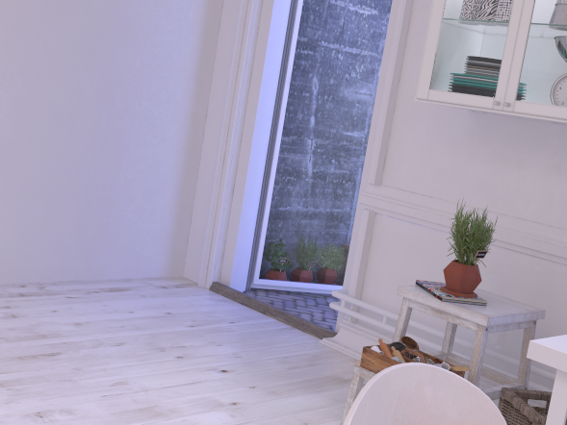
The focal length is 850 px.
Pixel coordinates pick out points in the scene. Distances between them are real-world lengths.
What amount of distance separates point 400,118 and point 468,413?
2.83 meters

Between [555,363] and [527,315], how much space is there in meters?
0.84

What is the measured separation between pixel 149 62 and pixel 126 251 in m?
1.07

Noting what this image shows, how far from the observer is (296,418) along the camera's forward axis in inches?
126

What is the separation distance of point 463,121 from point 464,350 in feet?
3.26

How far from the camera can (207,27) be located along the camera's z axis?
192 inches

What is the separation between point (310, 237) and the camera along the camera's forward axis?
5128mm

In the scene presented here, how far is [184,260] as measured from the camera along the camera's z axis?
5.13m

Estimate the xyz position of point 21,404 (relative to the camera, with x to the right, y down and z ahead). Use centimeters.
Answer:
(-90, 66, 291)

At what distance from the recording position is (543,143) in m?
3.49

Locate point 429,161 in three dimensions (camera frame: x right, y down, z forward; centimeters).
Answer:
(66, -23, 388)

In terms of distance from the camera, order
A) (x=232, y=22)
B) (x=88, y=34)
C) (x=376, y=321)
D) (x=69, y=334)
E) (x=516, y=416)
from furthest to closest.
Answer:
(x=232, y=22)
(x=88, y=34)
(x=376, y=321)
(x=69, y=334)
(x=516, y=416)

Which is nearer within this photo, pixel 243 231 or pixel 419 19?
pixel 419 19

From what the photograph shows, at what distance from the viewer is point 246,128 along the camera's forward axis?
483 centimetres

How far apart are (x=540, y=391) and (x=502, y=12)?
1.39 metres

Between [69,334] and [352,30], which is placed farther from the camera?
[352,30]

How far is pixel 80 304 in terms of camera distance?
166 inches

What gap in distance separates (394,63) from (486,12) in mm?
787

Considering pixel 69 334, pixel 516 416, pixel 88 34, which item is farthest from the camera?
pixel 88 34

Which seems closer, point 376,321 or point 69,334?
point 69,334

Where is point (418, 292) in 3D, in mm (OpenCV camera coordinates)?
(500, 298, 3204)

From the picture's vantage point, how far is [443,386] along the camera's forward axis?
1.26 meters

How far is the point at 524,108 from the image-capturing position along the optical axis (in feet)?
10.2
